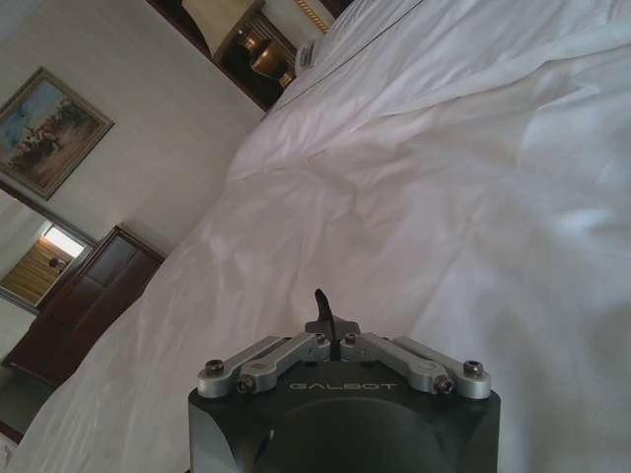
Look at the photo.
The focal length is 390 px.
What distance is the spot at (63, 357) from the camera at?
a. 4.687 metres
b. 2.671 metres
b
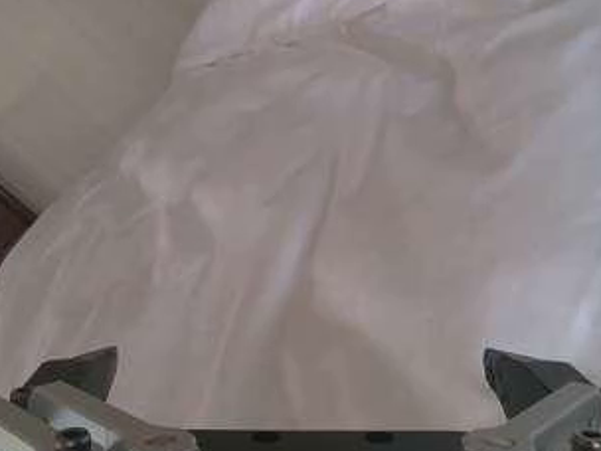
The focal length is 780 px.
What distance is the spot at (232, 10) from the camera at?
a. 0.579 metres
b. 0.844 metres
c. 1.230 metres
c
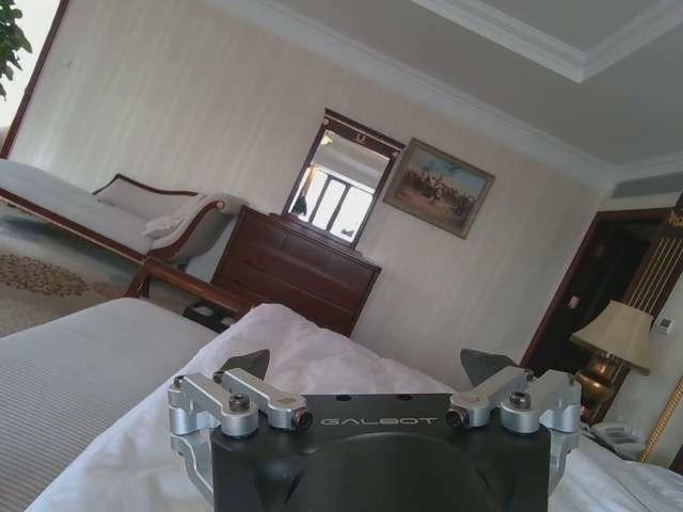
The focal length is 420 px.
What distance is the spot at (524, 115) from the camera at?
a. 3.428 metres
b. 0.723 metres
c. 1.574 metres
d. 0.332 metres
a
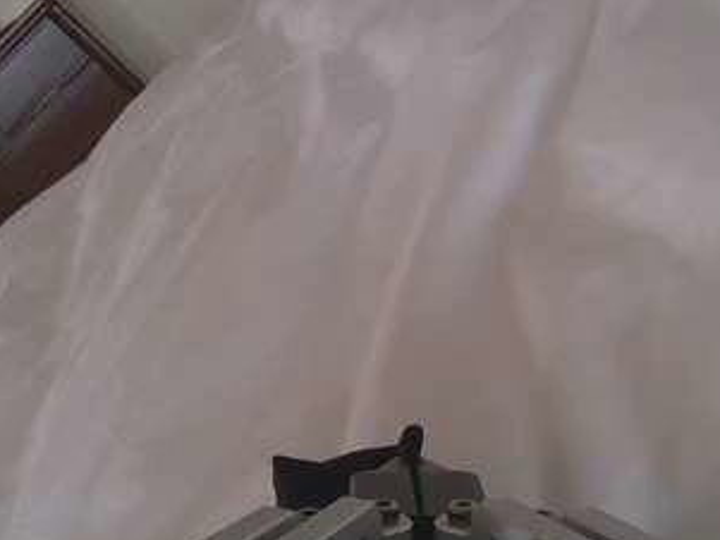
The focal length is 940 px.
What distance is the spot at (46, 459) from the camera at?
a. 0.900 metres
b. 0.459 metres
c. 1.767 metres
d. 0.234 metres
b
